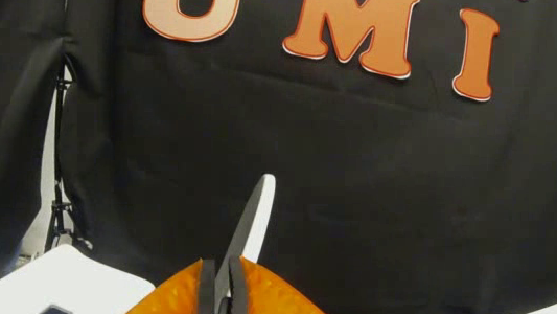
Measured from the camera, is the surface at <213, 40> farther than the surface at <166, 205>? (yes/no) no
How far back from the lens is the surface at <205, 209>? It's about 1041 mm away.
Distance of the surface at <195, 202> from the lens? Estimated at 1038 mm.
How far is the surface at <360, 165> from where the picture was taken? 962 mm.
distance camera the surface at <373, 132> The camera is 938 mm from the surface at <373, 132>.
